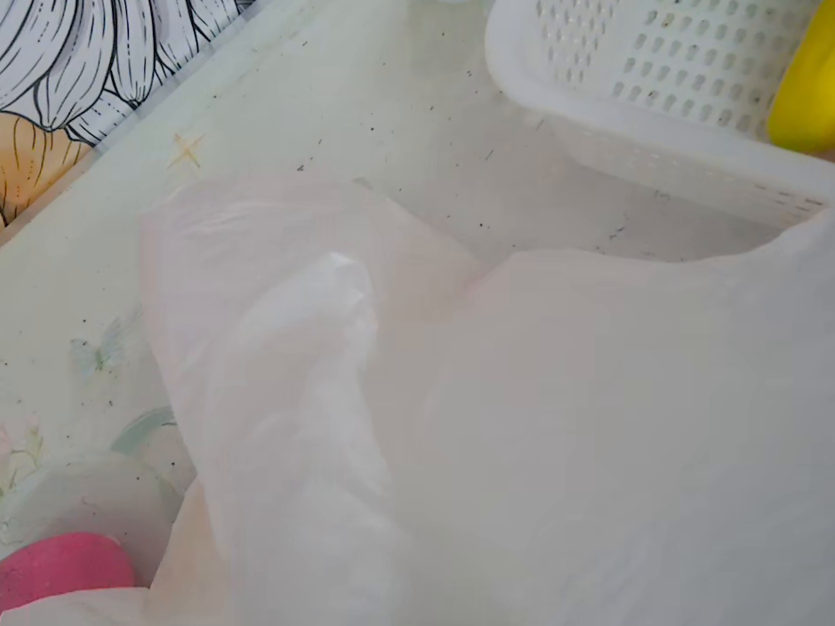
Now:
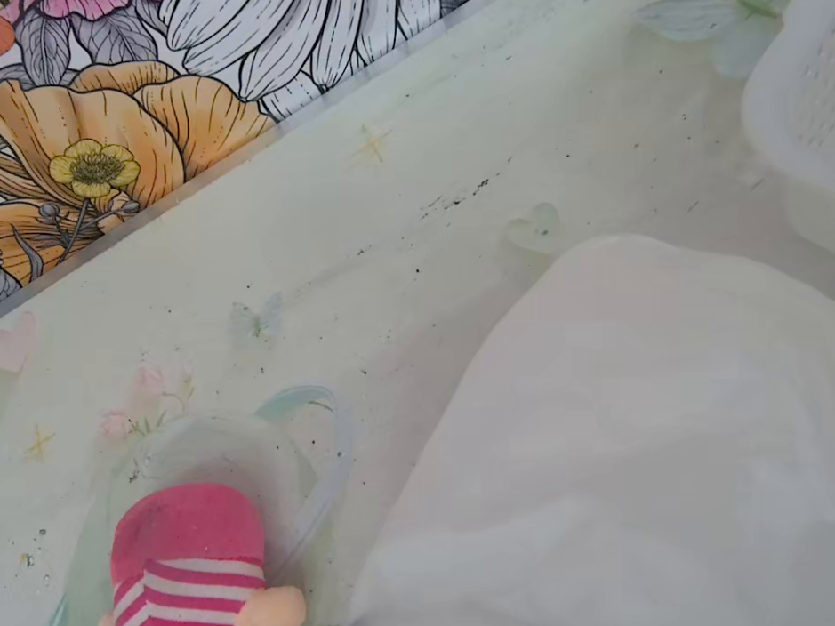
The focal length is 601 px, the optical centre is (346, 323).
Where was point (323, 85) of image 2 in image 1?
[133, 100]
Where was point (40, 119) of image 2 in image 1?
out of view
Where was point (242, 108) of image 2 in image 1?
[49, 137]
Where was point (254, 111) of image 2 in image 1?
[64, 139]
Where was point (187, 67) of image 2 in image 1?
out of view
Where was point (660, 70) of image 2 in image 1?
[441, 32]
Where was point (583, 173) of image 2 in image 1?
[388, 142]
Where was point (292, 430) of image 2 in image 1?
[149, 457]
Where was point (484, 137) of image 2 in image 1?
[292, 124]
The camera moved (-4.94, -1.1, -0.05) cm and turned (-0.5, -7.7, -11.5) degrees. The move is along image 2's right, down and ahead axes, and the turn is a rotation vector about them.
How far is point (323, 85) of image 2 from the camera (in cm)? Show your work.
In image 1: (133, 100)
Lens distortion: small, but non-square pixels can throw off triangulation
Depth: about 49.0 cm
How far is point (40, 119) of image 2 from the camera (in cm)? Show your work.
In image 1: out of view, so can't triangulate
Depth: about 42.4 cm
